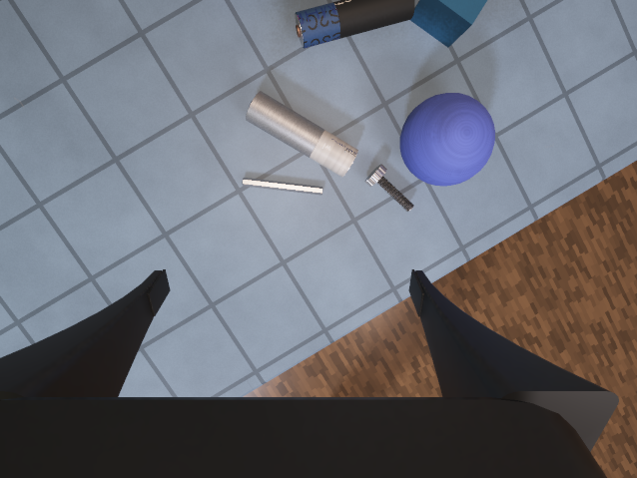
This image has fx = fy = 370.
The ball at column 447, row 139 to the battery at column 348, row 19, how far in centimetres? -> 8.7 centimeters.
From this vantage point, how far off is the bolt at column 387, row 187 in centimetres? -> 22.1 centimeters.
The spot at pixel column 417, row 180 nearer to the lens than the ball at column 447, row 139? Return a boolean. -> False
From the camera's viewpoint, is the spot at pixel column 273, row 319 closer in than the battery at column 348, row 19? Return a boolean. -> False
distance camera the spot at pixel column 601, row 164
Use centimetres. -> 23.9 centimeters.
What's the camera depth reading for the spot at pixel column 91, row 11 in centimetres? -> 20.7 centimeters.
